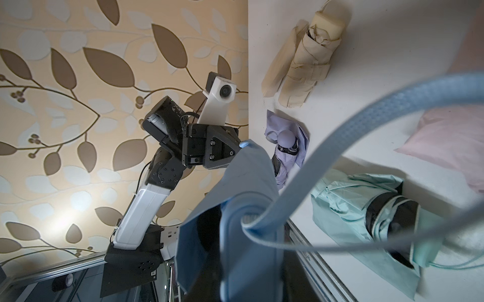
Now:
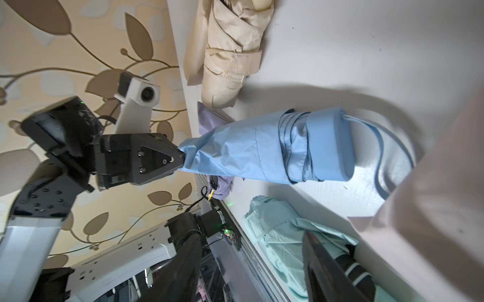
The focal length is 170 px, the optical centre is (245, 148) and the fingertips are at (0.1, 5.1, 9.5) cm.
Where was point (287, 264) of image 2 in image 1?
[348, 197]
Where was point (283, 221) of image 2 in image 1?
[341, 177]
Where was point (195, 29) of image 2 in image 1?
[282, 54]
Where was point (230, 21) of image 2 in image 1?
[314, 47]
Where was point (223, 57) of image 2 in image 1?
[304, 68]
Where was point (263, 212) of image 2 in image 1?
[325, 174]
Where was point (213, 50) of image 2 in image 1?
[297, 65]
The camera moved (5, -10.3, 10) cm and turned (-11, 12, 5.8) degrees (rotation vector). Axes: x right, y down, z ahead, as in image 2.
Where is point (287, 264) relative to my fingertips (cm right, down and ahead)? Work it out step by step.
Same point in image 1: (348, 197)
Lens distortion: small
Without the rotation = (348, 197) rotated by (11, -12, -5.8) degrees = (304, 153)
Disparity in y = 153 - 264 = -111 px
Pixels from centre = 153 - 148 = 5 px
Depth = (focal length * move down - pixels from centre * move ahead) / disparity = (170 * (-10.3) - 5 * 10) / (-111) = (-1751 - 50) / (-111) = -1801 / (-111) = 16.2 cm
Right of the camera: about 4.0 cm
Down from the camera: about 10.4 cm
From the fingertips = (right, down, depth) - fingertips = (4.0, 10.4, 16.2) - (0.1, 5.1, 9.5) = (3.9, 5.3, 6.7) cm
Between the fingers? no
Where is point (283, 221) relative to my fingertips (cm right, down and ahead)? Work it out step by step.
Same point in image 1: (341, 177)
Lens distortion: small
Without the rotation = (341, 177) rotated by (11, -12, -5.8) degrees = (298, 136)
Disparity in y = 136 - 221 = -85 px
Pixels from centre = 136 - 148 = -12 px
Depth = (focal length * move down - pixels from centre * move ahead) / disparity = (170 * (-10.3) - (-12) * 10) / (-85) = (-1751 - (-120)) / (-85) = -1631 / (-85) = 19.2 cm
Right of the camera: about 4.3 cm
Down from the camera: about 7.7 cm
From the fingertips = (right, down, depth) - fingertips = (4.3, 7.7, 19.2) - (0.1, 5.1, 9.5) = (4.2, 2.6, 9.7) cm
Between the fingers? no
